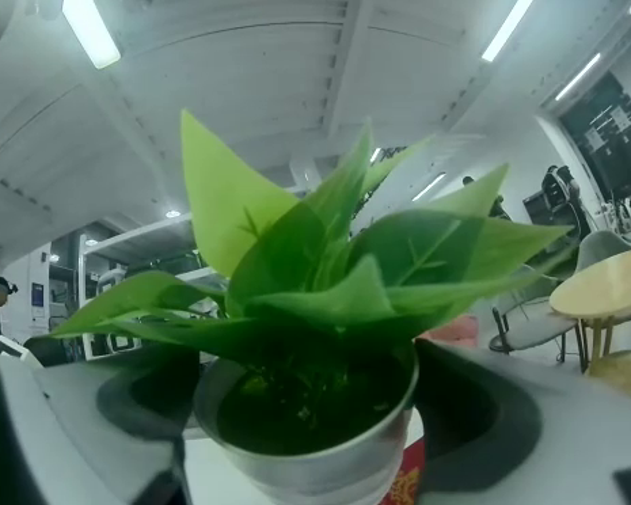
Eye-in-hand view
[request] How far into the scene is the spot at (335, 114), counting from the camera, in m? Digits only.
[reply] 1.825
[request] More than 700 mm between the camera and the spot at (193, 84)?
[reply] Yes
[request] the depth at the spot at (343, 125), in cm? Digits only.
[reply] 225.6
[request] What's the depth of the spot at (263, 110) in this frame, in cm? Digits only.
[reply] 172.9
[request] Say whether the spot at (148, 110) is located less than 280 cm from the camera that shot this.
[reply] Yes
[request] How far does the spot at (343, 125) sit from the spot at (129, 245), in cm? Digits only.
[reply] 259.0
